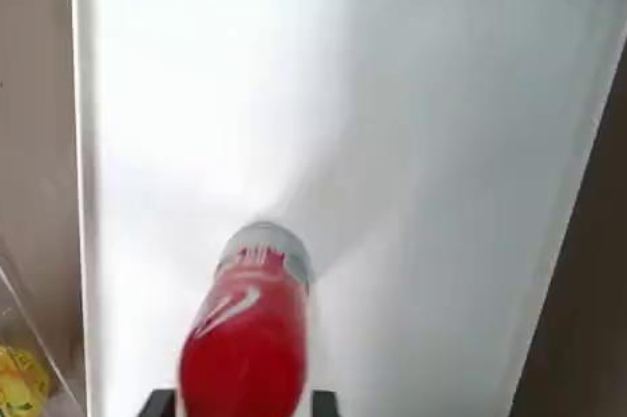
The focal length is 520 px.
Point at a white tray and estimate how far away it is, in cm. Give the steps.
Position in the image: (444, 122)
Endpoints: (80, 197), (575, 197)
Span in pixels = 575 − 80 = 495 px
Physical span ≈ 27.5 cm
Distance from the camera = focal length × physical span / span in pixels = 520 × 27.5 / 495 = 28.9 cm
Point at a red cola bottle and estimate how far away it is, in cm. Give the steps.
Position in the image: (245, 349)
Endpoints: (179, 387), (297, 404)
Span in pixels = √((297 − 179)² + (404 − 387)²) = 119 px
Physical span ≈ 3.9 cm
Distance from the camera = focal length × physical span / span in pixels = 520 × 3.9 / 119 = 17.0 cm
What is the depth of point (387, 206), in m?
0.287
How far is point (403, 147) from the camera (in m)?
0.275
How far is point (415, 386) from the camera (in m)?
0.325
